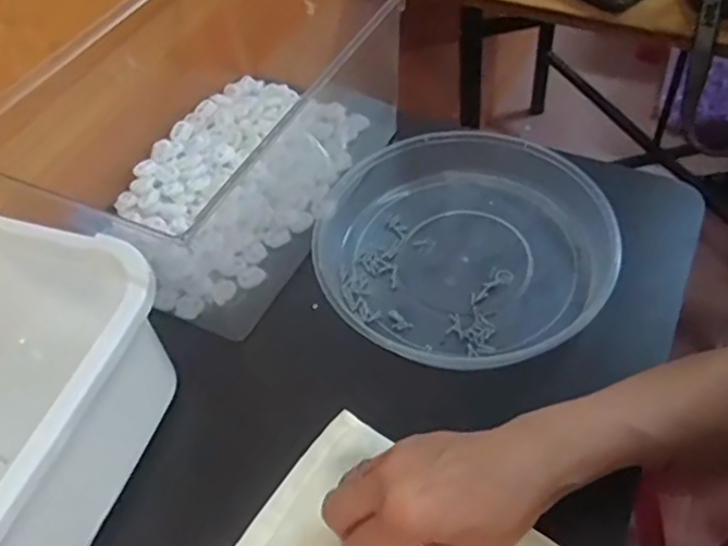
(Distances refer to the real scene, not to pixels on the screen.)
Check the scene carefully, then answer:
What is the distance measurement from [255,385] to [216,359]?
0.119 ft

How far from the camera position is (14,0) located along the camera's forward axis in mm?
488

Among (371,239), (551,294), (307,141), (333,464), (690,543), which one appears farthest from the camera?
(690,543)

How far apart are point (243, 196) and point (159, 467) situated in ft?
0.761

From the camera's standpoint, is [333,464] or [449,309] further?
[449,309]

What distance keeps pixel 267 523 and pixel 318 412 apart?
0.372 feet

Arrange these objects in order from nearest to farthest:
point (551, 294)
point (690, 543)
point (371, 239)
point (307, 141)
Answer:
point (551, 294) → point (371, 239) → point (307, 141) → point (690, 543)

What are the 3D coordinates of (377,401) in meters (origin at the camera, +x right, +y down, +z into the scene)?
(0.012, 0.105, 0.520)

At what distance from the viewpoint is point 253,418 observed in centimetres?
51.6

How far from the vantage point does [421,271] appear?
0.529m

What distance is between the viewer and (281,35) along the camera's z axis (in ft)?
2.373

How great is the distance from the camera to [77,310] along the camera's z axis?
1.589 feet

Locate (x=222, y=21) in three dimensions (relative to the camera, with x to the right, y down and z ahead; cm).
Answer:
(-13.9, -25.1, 66.8)

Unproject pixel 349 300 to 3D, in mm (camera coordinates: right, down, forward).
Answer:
(-10, 22, 513)

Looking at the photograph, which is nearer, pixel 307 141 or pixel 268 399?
pixel 268 399

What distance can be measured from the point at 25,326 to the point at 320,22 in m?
0.453

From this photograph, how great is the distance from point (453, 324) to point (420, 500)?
19.3cm

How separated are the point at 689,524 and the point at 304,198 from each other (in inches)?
34.80

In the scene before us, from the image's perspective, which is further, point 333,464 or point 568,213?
point 568,213

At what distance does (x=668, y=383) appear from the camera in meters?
0.377

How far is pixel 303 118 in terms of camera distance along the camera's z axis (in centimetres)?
64.2

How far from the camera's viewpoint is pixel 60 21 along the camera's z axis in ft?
1.708

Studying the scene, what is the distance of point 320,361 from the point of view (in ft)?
1.697
